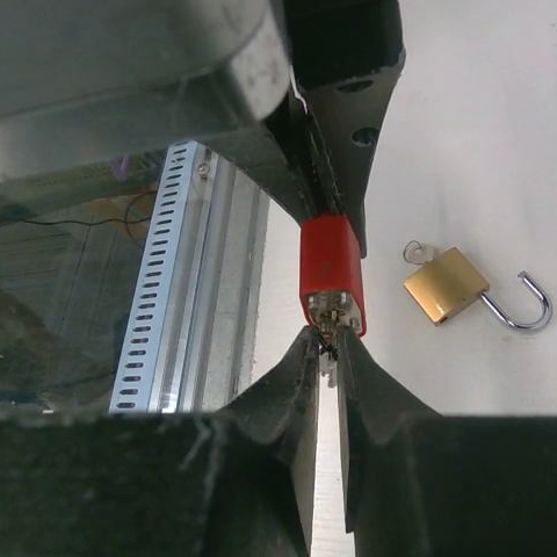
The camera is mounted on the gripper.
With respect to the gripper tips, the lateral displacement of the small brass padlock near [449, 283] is 8.4 centimetres to the right.
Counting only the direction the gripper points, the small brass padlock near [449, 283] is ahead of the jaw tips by 12.2 centimetres.
